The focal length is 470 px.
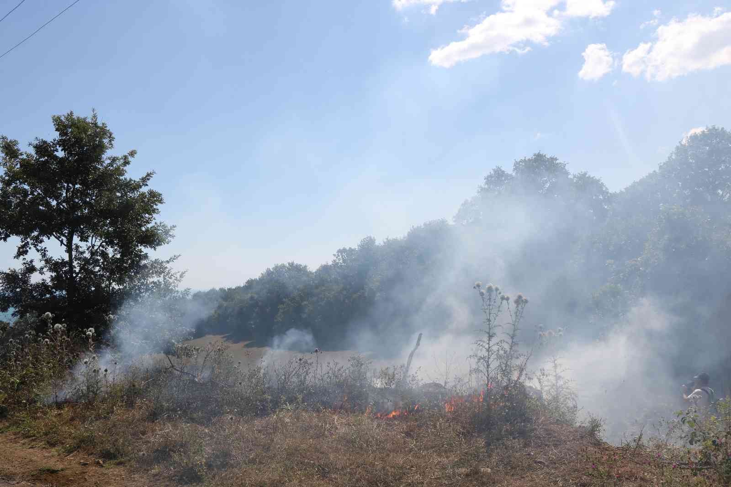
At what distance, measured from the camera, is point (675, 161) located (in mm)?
19969

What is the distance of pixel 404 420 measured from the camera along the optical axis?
6.12 meters

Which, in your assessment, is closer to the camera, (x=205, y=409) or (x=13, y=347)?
(x=205, y=409)

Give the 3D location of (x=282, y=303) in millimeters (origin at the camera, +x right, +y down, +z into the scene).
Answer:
(-5258, 3760, 29766)

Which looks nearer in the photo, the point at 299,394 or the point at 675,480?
the point at 675,480

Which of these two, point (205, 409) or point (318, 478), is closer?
point (318, 478)

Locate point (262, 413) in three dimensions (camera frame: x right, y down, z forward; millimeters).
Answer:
(-1387, 2295, 6383)

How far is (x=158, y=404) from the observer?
6172 mm

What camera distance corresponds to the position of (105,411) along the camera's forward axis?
239 inches

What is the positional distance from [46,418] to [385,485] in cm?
458

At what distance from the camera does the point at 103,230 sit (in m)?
9.49

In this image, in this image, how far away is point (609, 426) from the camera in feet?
29.3

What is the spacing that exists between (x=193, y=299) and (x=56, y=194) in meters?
12.0

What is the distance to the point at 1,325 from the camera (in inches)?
356

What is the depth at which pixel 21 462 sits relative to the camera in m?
4.91

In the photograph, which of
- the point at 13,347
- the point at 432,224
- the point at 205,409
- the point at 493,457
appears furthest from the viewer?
the point at 432,224

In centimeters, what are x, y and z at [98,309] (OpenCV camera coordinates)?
(-549, 137, 972)

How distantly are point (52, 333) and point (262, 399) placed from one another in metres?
3.99

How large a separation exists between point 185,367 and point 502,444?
486cm

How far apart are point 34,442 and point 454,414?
503cm

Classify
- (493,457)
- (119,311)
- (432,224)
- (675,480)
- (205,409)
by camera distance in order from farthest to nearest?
(432,224) > (119,311) > (205,409) > (493,457) > (675,480)

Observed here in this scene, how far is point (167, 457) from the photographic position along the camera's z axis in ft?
16.3

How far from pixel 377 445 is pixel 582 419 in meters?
5.17
